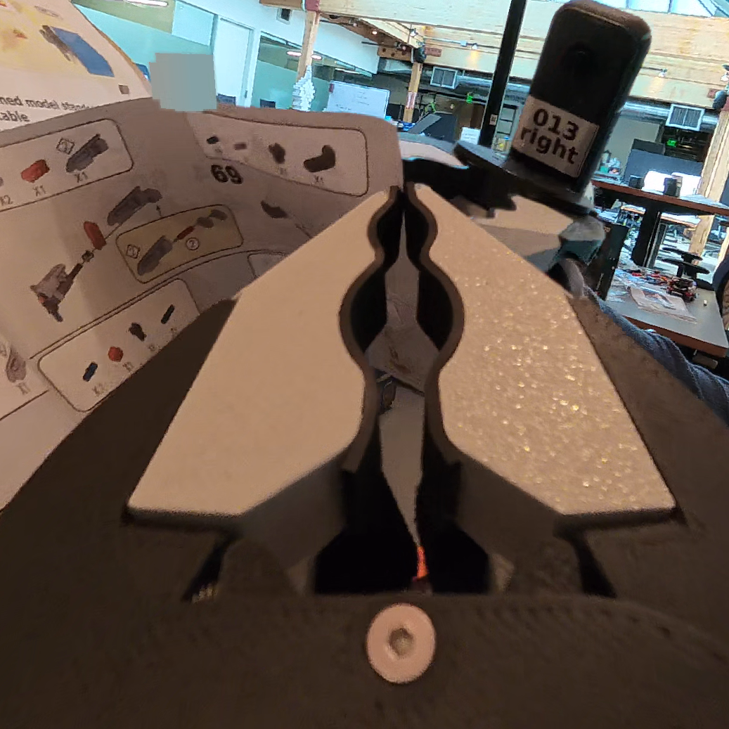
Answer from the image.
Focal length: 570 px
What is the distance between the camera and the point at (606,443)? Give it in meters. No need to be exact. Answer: Maybe 0.07 m.
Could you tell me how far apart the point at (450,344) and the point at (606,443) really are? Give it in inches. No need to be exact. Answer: Approximately 1 in.
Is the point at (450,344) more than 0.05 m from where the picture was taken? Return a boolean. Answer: True
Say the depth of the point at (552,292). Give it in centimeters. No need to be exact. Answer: Its depth is about 9 cm.
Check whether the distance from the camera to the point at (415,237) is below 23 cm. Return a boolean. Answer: True
